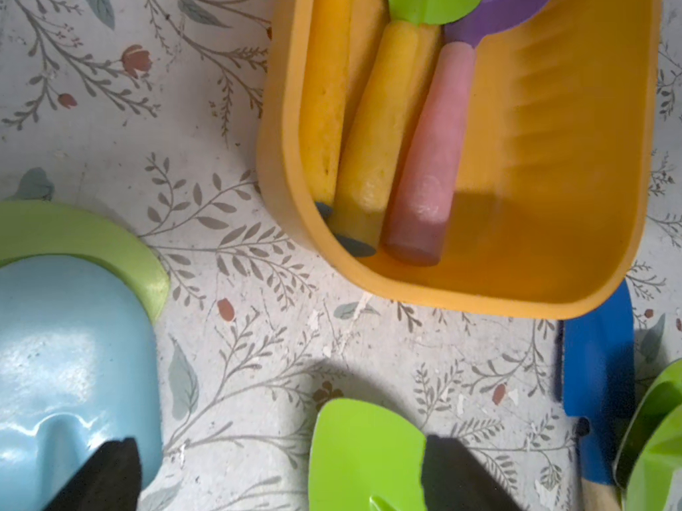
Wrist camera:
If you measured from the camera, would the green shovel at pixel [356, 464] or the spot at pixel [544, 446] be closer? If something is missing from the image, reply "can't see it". the green shovel at pixel [356, 464]
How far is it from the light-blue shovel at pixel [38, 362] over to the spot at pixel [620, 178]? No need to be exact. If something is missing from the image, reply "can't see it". Straight line: 24cm.
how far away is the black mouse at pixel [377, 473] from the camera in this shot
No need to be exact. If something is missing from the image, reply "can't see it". can't see it
